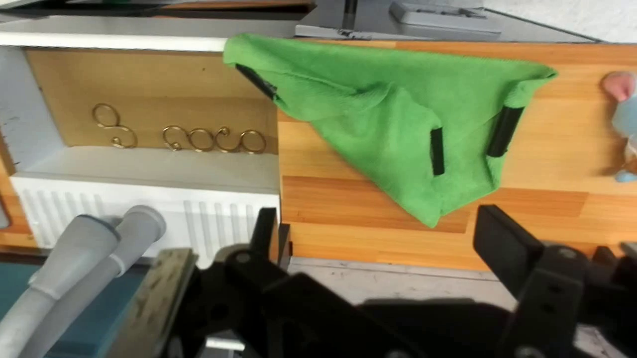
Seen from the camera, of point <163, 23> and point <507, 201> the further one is point <163, 23>.
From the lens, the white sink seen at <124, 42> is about 358 mm away.
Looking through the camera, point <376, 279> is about 406 mm away.
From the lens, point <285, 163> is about 373 mm away.
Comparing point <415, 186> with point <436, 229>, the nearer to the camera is point <415, 186>.
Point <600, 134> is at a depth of 314 mm.
